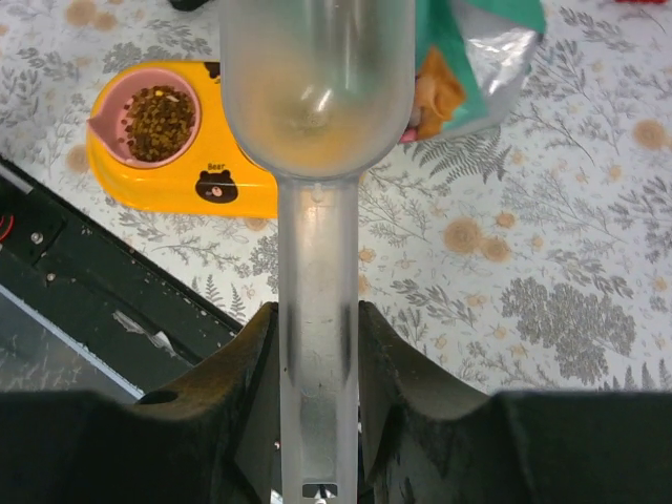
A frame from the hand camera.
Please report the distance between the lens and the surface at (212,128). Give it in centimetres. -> I'd estimate 54.3 cm.
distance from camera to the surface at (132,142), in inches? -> It's about 22.4 in away.
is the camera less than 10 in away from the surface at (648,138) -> No.
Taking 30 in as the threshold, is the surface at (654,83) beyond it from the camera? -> No.
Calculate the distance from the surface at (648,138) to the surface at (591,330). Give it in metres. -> Best guess: 0.251 m.
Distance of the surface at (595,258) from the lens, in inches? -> The depth is 21.4 in.
